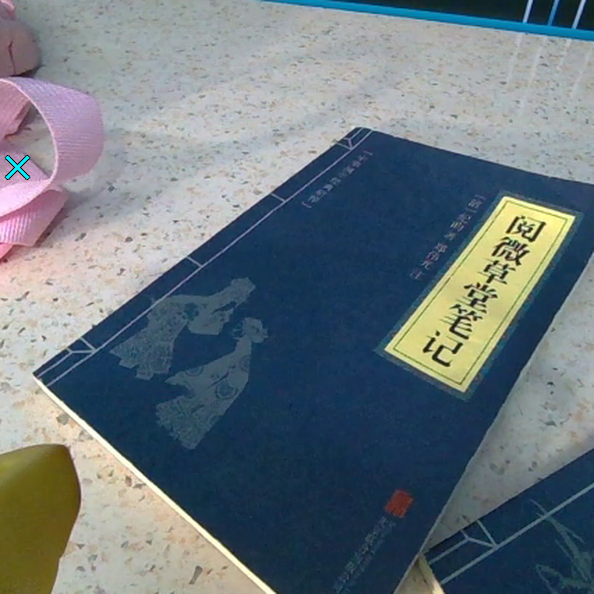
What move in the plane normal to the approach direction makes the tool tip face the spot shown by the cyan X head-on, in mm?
Move 150mm to the left and 5mm up.
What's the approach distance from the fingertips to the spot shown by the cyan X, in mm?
174mm from the fingertips.
